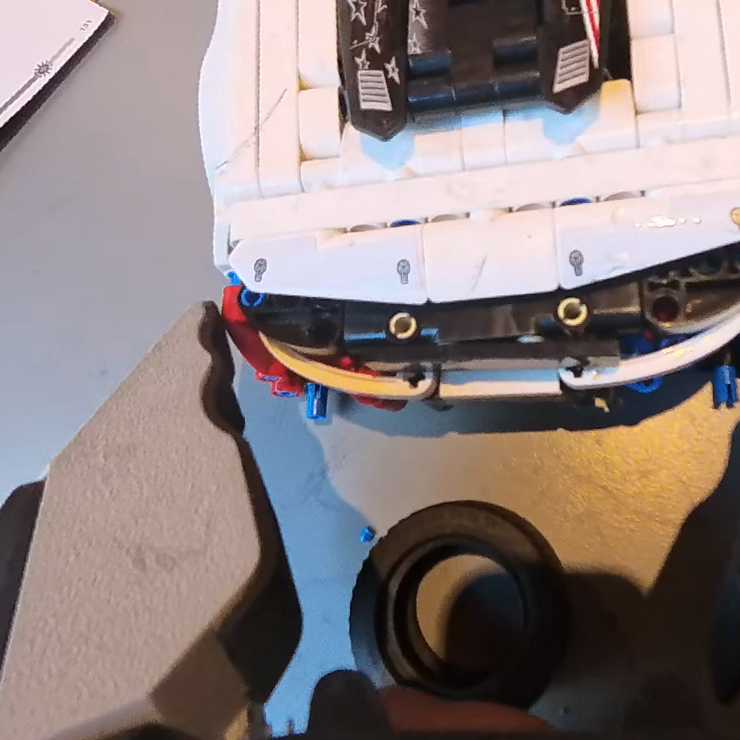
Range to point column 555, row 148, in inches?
It's about 4.2 in away.
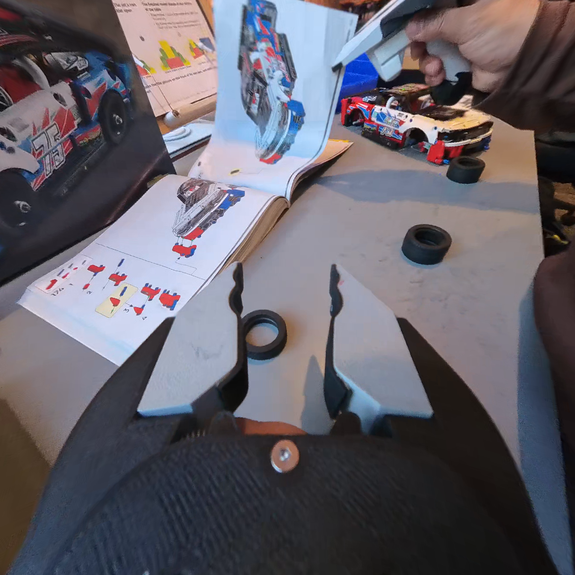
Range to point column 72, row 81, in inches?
It's about 10.2 in away.
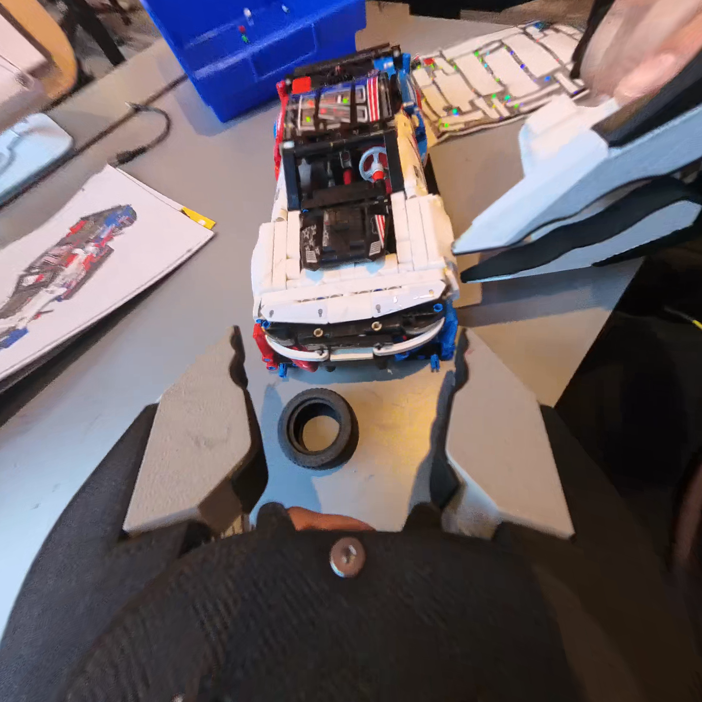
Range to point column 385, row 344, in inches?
It's about 6.5 in away.
